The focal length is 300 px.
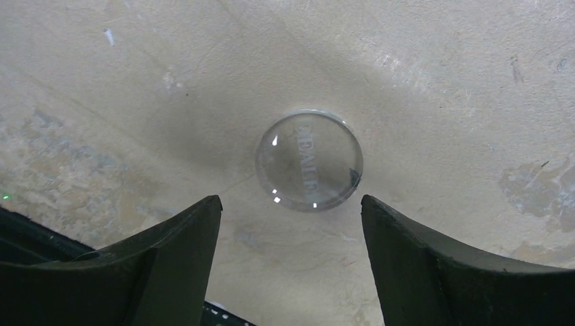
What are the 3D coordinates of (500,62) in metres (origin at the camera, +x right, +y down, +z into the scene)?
(0.097, -0.048, 0.135)

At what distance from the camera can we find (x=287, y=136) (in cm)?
15.8

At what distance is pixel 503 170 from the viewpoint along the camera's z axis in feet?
0.511

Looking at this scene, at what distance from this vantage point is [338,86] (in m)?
0.147

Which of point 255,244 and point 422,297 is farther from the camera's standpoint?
point 255,244

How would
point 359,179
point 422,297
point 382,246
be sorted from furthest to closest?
point 359,179
point 382,246
point 422,297

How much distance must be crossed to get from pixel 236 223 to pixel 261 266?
0.036m

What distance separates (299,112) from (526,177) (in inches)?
4.99

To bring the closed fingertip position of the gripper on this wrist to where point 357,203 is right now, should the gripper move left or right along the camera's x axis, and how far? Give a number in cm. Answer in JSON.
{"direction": "right", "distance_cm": 4.0}

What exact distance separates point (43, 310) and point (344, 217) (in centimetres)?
14.7

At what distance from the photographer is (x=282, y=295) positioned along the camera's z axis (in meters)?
0.206

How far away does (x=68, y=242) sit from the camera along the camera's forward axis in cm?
20.4

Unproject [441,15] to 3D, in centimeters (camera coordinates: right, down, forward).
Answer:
(6.6, -6.7, 13.0)

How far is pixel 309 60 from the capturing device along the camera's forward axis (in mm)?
143

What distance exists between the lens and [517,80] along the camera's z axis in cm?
13.8

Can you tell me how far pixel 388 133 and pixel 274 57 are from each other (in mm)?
70

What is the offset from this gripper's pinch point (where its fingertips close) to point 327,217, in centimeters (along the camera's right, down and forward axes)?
(2.2, 0.4, 2.9)

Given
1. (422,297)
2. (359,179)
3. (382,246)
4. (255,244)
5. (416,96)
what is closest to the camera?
(422,297)

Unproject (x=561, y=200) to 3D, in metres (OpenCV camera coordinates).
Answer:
(0.147, 0.018, 0.159)

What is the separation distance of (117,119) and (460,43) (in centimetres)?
18.1

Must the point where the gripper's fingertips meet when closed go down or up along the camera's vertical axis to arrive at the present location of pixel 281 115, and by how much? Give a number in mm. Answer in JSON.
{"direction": "up", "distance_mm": 53}

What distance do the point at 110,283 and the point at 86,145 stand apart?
0.146 m

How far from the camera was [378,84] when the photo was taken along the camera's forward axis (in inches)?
5.68

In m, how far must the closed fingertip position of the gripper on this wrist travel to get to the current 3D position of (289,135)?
0.044

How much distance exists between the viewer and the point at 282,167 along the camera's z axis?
165mm

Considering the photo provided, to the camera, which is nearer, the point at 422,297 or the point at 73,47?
the point at 422,297

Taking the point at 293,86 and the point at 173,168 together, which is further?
the point at 173,168
